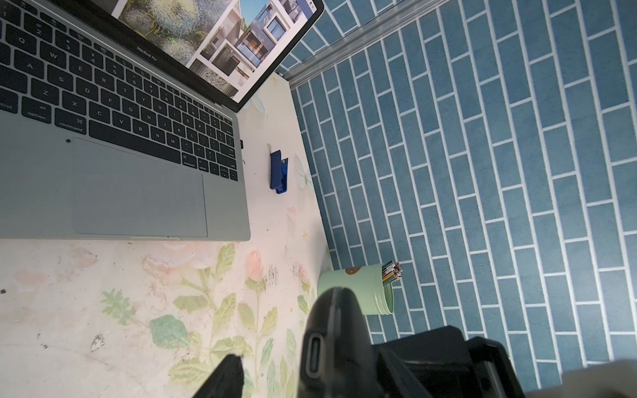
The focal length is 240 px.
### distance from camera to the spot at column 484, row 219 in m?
0.575 metres.

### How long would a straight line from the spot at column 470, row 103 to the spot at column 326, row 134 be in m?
0.346 metres.

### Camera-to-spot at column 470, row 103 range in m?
0.571 metres.

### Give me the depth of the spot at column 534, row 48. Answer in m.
0.526 metres.

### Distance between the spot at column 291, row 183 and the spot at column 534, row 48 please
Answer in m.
0.558 metres.

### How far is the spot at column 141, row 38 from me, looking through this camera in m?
0.292 metres.

